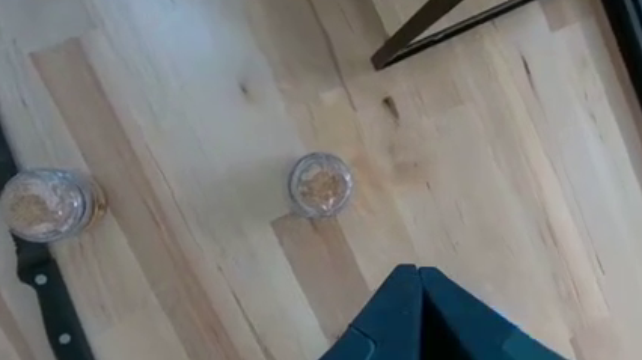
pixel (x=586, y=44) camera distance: 15.0 inches.
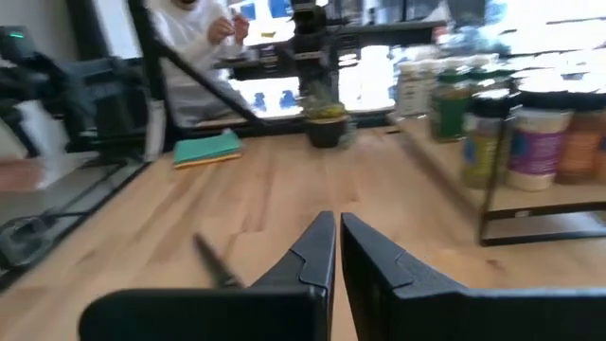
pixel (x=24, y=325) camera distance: 11.0 inches.
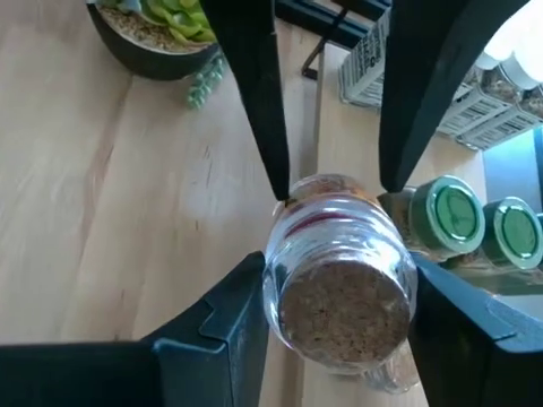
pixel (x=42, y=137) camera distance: 10.9 inches.
